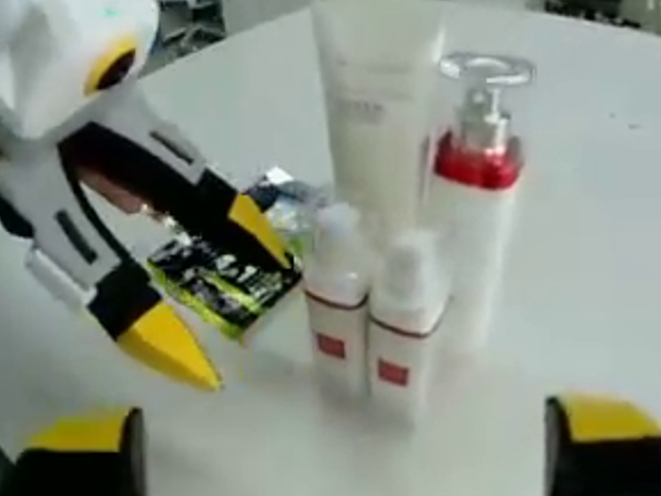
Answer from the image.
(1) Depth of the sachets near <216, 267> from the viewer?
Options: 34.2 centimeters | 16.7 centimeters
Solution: 34.2 centimeters
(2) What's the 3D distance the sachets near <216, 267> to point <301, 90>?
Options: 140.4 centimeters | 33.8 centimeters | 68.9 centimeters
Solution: 33.8 centimeters
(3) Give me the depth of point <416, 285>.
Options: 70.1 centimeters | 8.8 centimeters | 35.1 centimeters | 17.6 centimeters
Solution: 17.6 centimeters
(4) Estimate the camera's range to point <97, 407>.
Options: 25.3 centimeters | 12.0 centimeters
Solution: 25.3 centimeters
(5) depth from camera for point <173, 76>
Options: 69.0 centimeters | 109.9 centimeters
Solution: 69.0 centimeters
